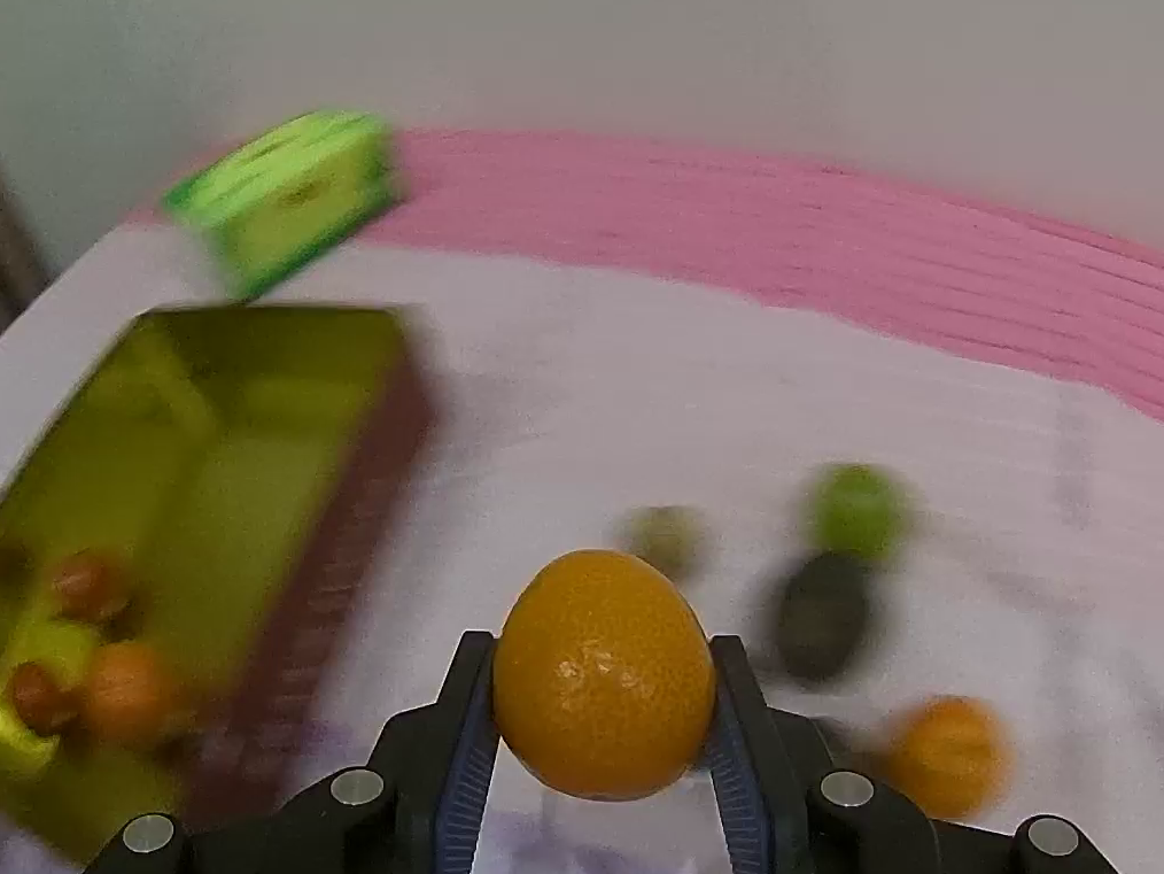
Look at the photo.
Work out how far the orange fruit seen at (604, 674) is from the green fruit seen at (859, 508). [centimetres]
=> approximately 14.3 centimetres
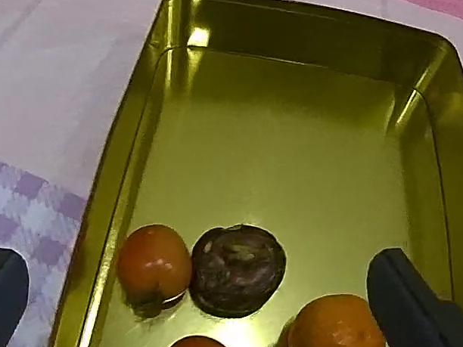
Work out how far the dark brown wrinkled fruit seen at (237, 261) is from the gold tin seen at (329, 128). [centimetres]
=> approximately 10.8 centimetres
